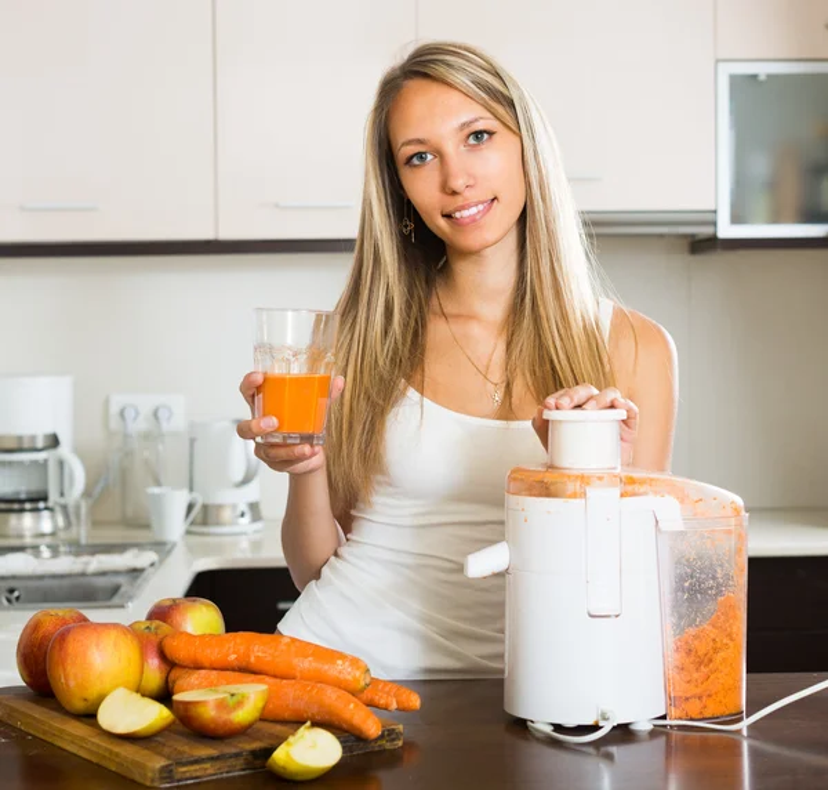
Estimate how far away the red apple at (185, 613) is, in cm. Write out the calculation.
Edge pixels: (145, 618), (223, 618)
Physical size ≈ 7.2 cm
Size in pixels = 223 - 145 = 78 px
Focal length ≈ 1270 px
Distance = focal length × physical size / size in pixels = 1270 × 7.2 / 78 = 117.2 cm
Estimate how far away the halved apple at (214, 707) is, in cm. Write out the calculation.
Edge pixels: (171, 708), (267, 698)
Physical size ≈ 7.5 cm
Size in pixels = √((267 - 171)² + (708 - 698)²) = 97 px
Distance = focal length × physical size / size in pixels = 1270 × 7.5 / 97 = 98.2 cm
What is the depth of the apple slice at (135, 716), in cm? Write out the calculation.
Edge pixels: (101, 701), (170, 725)
Physical size ≈ 5.7 cm
Size in pixels = √((170 - 101)² + (725 - 701)²) = 73 px
Distance = focal length × physical size / size in pixels = 1270 × 5.7 / 73 = 99.2 cm
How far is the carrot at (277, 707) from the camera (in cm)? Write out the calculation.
Edge pixels: (168, 679), (380, 721)
Physical size ≈ 17.6 cm
Size in pixels = √((380 - 168)² + (721 - 679)²) = 216 px
Distance = focal length × physical size / size in pixels = 1270 × 17.6 / 216 = 103.5 cm
